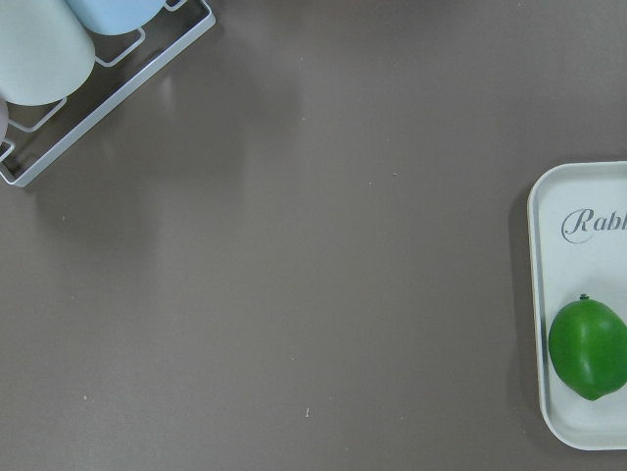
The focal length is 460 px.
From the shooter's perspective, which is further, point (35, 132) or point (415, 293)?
point (35, 132)

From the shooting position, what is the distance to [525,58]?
38.1cm

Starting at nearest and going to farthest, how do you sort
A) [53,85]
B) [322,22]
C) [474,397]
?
[53,85] < [474,397] < [322,22]

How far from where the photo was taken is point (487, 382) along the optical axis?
36.5cm

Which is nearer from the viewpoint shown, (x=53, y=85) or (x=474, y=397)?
(x=53, y=85)

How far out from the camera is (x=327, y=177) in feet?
1.260

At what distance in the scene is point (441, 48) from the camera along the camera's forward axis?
386mm

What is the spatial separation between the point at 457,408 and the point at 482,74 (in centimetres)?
27.6

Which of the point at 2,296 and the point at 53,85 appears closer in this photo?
the point at 53,85

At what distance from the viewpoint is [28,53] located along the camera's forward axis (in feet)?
0.934

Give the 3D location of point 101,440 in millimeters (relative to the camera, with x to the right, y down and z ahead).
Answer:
(-178, 169, 380)

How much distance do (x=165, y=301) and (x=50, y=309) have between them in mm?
101

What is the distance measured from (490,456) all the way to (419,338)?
107 mm

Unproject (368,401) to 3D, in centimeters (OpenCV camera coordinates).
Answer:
(4.4, 13.2, 36.9)

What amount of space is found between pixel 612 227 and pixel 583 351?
0.112 metres

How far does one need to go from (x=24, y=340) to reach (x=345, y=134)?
0.326 meters

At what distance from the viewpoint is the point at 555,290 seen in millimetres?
365

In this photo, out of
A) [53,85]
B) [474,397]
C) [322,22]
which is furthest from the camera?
[322,22]

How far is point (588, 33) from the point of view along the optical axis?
0.379 meters

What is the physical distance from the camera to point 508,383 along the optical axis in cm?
36.4

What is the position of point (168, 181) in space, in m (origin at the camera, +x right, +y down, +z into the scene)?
(-0.125, -0.049, 0.392)

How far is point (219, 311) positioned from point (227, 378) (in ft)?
0.181

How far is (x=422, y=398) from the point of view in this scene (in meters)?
0.367
